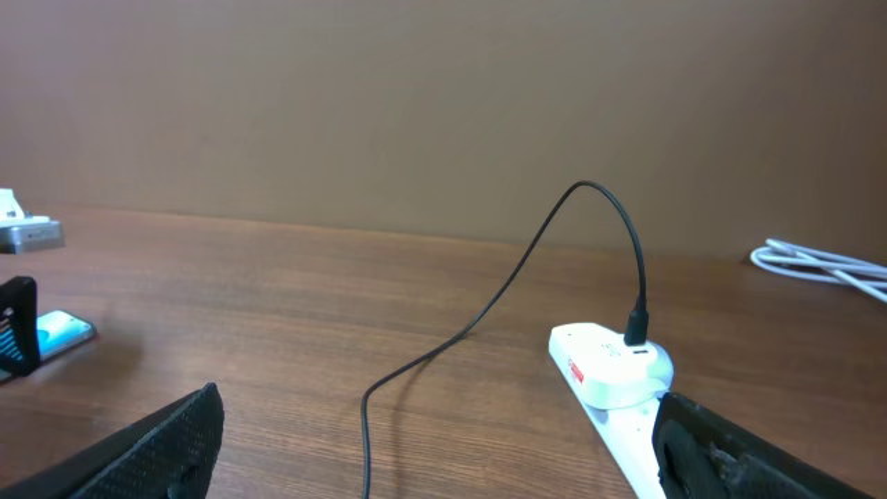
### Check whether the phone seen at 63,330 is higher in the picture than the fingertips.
yes

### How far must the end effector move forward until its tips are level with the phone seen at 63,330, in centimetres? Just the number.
25.3

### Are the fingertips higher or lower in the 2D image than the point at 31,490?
higher

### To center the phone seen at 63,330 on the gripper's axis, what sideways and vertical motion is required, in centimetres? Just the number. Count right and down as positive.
-33.4, 15.8

